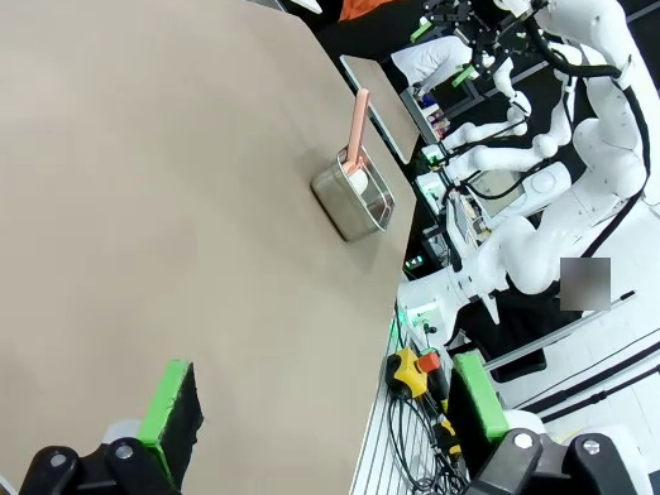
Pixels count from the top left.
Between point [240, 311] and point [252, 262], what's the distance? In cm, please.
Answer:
roughly 6.3 cm
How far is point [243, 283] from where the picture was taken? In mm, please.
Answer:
roughly 400 mm
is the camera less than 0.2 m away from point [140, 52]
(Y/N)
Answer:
N
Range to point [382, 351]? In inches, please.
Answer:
roughly 23.0 in
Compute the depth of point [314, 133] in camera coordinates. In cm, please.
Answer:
roughly 75.6 cm
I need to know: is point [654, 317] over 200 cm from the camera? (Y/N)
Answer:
Y
